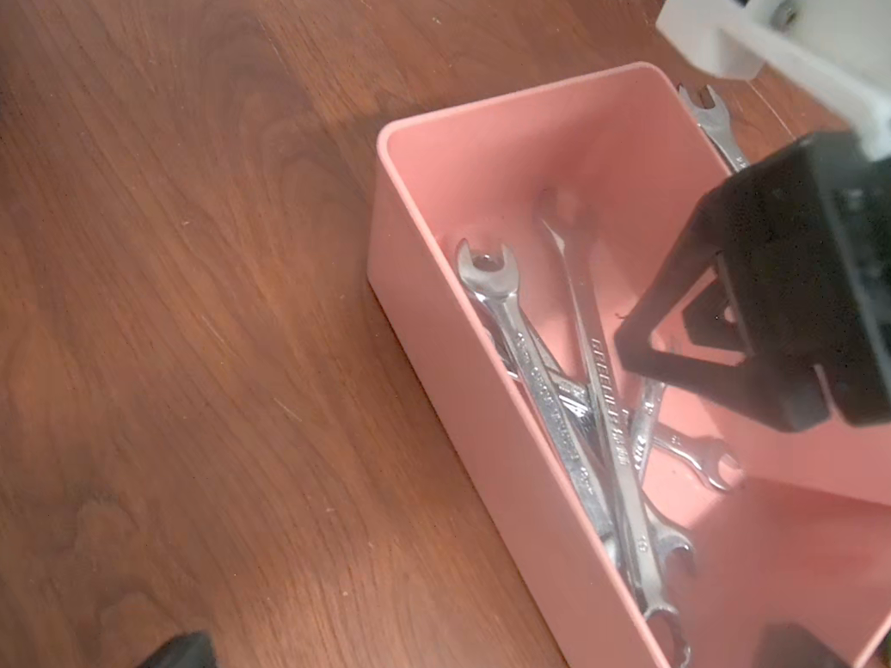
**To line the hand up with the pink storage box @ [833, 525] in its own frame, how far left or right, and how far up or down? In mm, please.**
It's 157 mm right and 116 mm down in the gripper's frame.

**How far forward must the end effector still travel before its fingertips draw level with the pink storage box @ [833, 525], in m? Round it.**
Approx. 0.13 m.

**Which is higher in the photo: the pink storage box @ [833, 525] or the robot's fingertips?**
In the photo, the pink storage box @ [833, 525] appears higher than the robot's fingertips.

